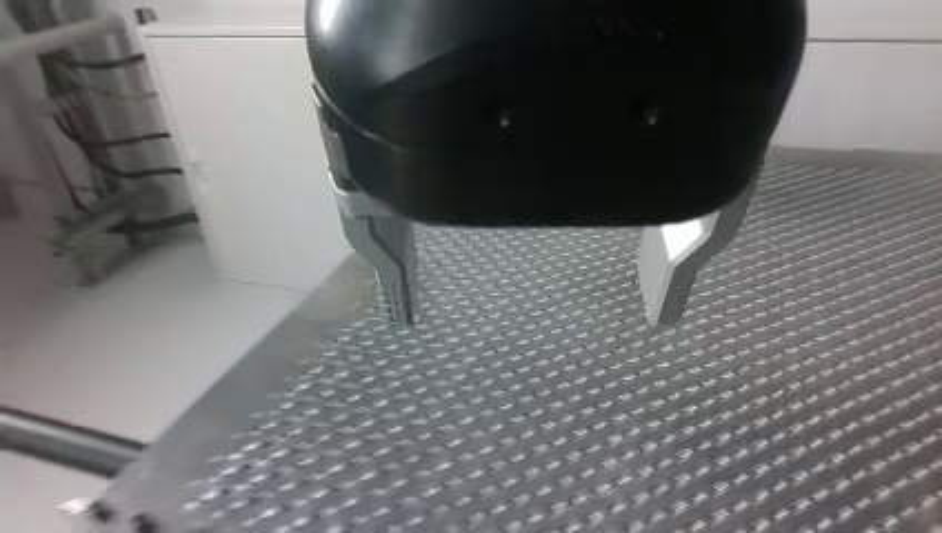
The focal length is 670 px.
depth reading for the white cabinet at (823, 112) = 1183 mm
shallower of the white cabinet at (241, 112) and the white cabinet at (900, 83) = the white cabinet at (900, 83)
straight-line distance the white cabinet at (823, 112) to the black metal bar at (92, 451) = 1201 mm
